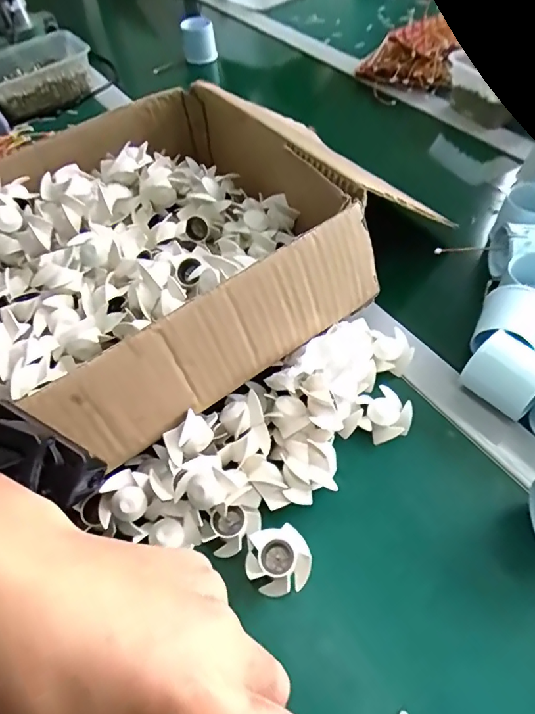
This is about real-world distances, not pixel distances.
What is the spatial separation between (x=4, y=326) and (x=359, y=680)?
333mm

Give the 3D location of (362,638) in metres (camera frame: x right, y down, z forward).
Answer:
(0.060, 0.178, 0.299)

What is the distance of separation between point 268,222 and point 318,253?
114 millimetres

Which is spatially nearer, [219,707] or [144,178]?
[219,707]

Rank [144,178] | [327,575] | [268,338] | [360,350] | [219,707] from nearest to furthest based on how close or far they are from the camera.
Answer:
[219,707] → [327,575] → [268,338] → [360,350] → [144,178]

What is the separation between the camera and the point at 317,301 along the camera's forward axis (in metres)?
0.368

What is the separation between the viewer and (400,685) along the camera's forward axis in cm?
28.5

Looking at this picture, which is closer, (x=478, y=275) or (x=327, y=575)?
(x=327, y=575)

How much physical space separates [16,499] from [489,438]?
14.16 inches

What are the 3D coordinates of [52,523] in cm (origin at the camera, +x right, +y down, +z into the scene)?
(-9.3, 7.2, 20.6)

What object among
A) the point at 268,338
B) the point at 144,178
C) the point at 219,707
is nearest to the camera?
the point at 219,707

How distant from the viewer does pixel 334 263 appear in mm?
359

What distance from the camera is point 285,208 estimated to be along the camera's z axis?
451 millimetres

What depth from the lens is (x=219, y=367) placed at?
342 millimetres

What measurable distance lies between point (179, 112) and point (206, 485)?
406 mm

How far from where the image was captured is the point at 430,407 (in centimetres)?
40.7

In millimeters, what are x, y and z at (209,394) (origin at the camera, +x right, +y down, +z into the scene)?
(-43, 28, 350)

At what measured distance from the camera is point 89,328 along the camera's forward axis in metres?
0.355

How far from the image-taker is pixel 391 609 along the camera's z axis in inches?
12.11

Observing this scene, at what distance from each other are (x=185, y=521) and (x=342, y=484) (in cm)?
11.9

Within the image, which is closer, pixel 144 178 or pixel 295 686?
pixel 295 686

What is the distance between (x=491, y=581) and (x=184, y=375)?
249mm

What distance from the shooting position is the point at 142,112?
50.8cm
